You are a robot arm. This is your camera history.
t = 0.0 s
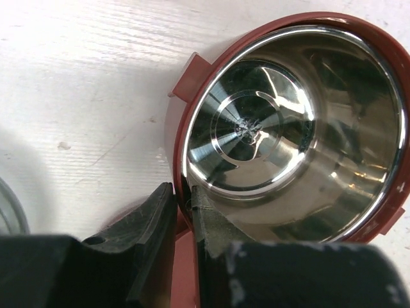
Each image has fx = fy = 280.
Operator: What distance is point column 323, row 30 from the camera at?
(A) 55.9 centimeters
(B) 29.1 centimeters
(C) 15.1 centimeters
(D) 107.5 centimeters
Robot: (C) 15.1 centimeters
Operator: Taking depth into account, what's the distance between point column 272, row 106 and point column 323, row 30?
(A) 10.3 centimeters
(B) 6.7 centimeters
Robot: (B) 6.7 centimeters
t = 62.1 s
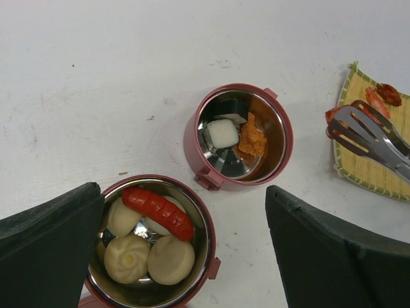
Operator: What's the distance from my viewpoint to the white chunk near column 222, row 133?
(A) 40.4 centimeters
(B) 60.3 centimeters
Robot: (A) 40.4 centimeters
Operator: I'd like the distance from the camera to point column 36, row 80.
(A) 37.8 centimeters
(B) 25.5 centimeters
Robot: (A) 37.8 centimeters
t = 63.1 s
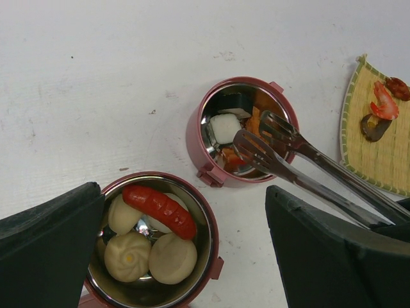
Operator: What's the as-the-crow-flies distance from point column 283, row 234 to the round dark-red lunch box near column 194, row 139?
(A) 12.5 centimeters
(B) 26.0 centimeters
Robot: (B) 26.0 centimeters
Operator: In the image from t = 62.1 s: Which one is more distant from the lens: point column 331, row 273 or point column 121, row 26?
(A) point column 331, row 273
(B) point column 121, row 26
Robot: (B) point column 121, row 26
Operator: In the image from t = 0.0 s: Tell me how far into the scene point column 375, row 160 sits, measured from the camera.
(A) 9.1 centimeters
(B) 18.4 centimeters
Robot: (B) 18.4 centimeters
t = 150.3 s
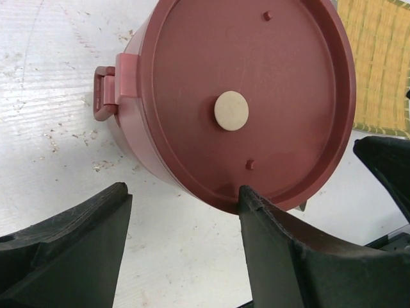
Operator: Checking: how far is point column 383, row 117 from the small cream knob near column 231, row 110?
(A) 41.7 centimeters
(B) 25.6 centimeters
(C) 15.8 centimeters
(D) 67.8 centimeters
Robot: (A) 41.7 centimeters
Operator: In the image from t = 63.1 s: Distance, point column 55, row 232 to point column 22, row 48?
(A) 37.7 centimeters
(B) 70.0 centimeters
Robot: (A) 37.7 centimeters
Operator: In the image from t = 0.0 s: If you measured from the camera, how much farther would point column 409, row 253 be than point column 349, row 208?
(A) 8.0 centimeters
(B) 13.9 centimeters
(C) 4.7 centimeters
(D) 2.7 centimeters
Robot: (B) 13.9 centimeters
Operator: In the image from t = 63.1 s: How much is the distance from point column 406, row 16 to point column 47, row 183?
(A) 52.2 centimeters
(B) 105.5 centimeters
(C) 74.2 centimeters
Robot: (C) 74.2 centimeters
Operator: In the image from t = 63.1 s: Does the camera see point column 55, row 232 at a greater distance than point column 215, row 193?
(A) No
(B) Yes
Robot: (A) No
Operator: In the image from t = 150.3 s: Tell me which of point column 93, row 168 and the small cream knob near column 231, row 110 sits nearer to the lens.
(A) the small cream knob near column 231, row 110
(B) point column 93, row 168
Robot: (A) the small cream knob near column 231, row 110
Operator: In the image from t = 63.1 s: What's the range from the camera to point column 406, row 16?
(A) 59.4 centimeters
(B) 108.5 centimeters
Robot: (A) 59.4 centimeters
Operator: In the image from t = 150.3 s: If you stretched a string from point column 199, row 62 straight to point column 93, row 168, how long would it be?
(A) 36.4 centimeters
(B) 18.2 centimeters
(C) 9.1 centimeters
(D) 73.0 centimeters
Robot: (B) 18.2 centimeters
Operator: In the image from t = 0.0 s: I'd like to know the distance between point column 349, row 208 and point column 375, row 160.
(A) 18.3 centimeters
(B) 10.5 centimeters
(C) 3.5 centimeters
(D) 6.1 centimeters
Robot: (C) 3.5 centimeters
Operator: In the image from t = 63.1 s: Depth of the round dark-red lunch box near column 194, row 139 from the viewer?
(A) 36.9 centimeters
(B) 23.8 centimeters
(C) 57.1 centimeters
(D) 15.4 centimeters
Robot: (A) 36.9 centimeters
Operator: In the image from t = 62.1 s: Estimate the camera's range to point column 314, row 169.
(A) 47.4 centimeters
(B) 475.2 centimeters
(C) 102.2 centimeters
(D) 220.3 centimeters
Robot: (A) 47.4 centimeters
